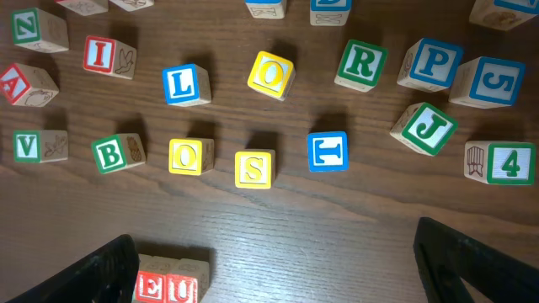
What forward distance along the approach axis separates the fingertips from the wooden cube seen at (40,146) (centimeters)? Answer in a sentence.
Measured along the approach axis, the fingertips are short of the wooden cube seen at (40,146) by 16.0 cm.
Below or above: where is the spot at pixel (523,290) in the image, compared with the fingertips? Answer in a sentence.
The spot at pixel (523,290) appears below the fingertips in the image.
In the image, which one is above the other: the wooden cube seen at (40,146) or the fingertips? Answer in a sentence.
In the image, the wooden cube seen at (40,146) is above the fingertips.
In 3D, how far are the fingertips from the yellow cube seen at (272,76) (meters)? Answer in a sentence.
The yellow cube seen at (272,76) is located 0.153 m from the end effector's fingertips.
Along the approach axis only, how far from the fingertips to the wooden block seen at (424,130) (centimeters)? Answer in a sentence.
Ignoring sideways offset, the wooden block seen at (424,130) is ahead of the fingertips along the gripper's axis by 11.9 cm.
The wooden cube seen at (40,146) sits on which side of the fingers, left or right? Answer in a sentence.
The side of the gripper that the wooden cube seen at (40,146) is on is the left.
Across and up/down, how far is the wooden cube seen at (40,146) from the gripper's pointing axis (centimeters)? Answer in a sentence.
The in-plane displacement from the gripper axis to the wooden cube seen at (40,146) amounts to 21.5 cm to the left and 3.1 cm down.
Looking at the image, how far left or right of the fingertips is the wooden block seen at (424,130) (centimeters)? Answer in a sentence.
Taken left-right from the claw, the wooden block seen at (424,130) is located 11.6 cm to the right.
